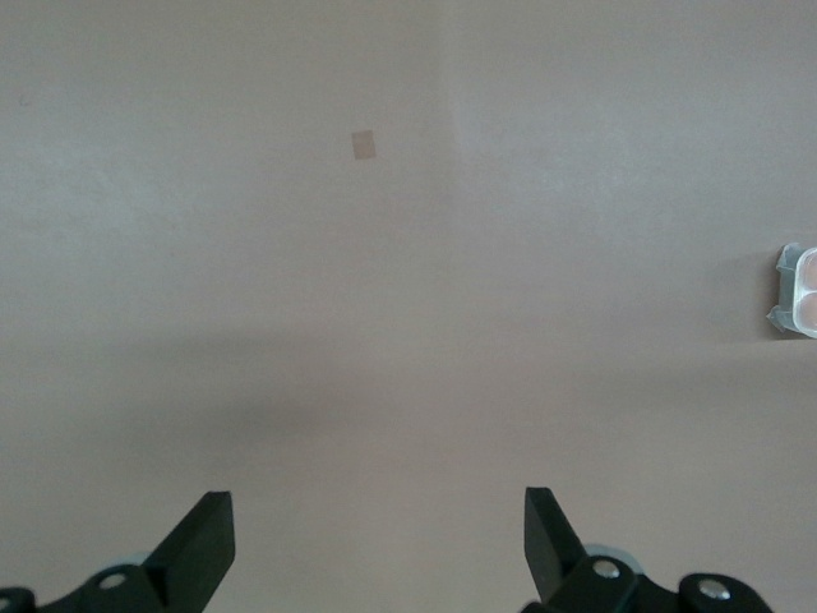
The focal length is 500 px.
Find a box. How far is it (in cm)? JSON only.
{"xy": [798, 291], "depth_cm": 55.1}
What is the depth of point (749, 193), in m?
0.56
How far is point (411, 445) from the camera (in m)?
0.60
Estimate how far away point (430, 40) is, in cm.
53.2
